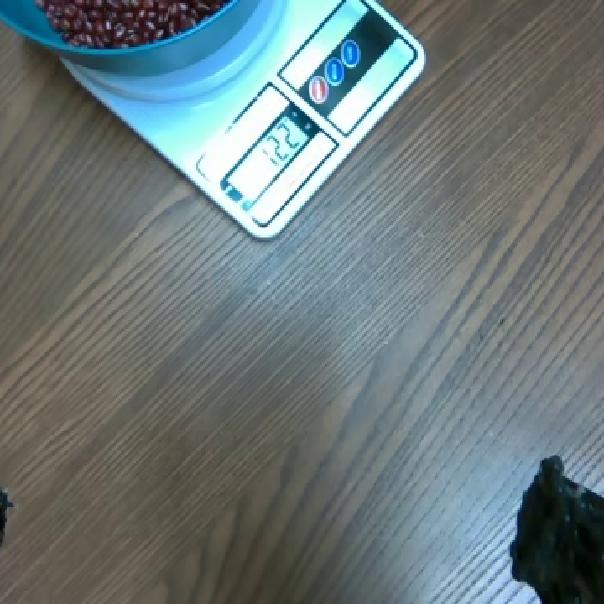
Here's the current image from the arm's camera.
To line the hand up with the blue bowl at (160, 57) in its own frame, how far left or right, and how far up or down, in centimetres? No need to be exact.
The sideways and vertical offset from the gripper's axis to the blue bowl at (160, 57) is 5 cm left and 6 cm up.
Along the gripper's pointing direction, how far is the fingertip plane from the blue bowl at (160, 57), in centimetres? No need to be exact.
That'd be 22 cm.
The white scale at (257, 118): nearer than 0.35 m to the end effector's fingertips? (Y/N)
Y
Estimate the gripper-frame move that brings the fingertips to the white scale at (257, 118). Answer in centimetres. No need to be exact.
Shift 1 cm left, 3 cm up and 26 cm forward.
